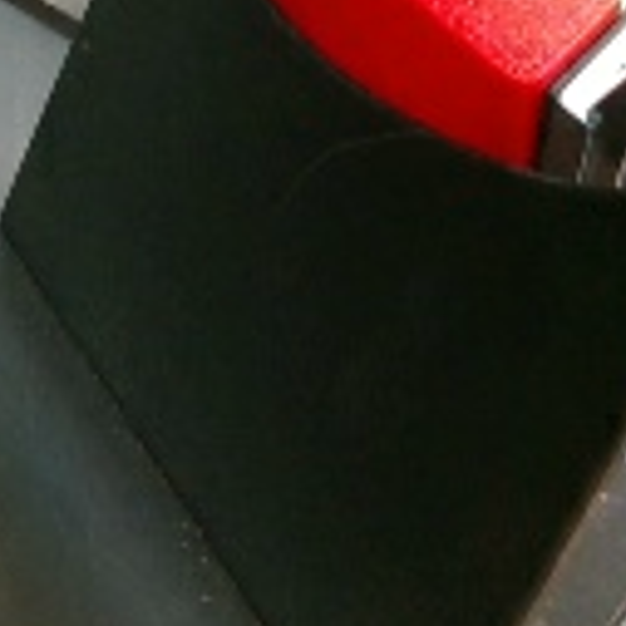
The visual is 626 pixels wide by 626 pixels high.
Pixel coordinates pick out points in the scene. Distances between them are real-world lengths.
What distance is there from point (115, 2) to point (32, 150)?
0.029 metres

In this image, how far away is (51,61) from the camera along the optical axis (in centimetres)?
32.1

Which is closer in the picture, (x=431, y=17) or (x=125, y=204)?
(x=431, y=17)

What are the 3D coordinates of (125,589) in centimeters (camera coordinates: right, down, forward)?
(-2.4, 2.6, 9.9)

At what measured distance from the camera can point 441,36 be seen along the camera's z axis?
0.348 ft

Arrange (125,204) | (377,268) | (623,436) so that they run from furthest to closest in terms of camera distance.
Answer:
(125,204) → (377,268) → (623,436)

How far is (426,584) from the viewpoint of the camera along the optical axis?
102 millimetres

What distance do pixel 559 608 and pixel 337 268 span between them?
0.293 feet

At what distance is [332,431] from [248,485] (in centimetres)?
1.6

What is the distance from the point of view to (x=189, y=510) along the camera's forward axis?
125 mm

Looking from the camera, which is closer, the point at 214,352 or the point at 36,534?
the point at 36,534

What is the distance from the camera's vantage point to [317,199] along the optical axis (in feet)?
0.389

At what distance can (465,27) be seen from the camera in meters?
0.105

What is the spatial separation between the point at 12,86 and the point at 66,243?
0.396 ft

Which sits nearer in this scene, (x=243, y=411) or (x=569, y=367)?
(x=569, y=367)

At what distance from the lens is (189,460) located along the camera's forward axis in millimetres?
127

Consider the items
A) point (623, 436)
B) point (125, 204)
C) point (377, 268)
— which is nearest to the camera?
point (623, 436)

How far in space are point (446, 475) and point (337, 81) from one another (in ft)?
0.158

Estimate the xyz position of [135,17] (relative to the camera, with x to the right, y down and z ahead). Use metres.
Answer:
(-0.033, -0.042, 0.146)

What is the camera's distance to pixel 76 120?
15.3 centimetres

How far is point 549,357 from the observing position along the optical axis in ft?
0.316

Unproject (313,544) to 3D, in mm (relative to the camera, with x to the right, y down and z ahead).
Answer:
(0, 25, 112)
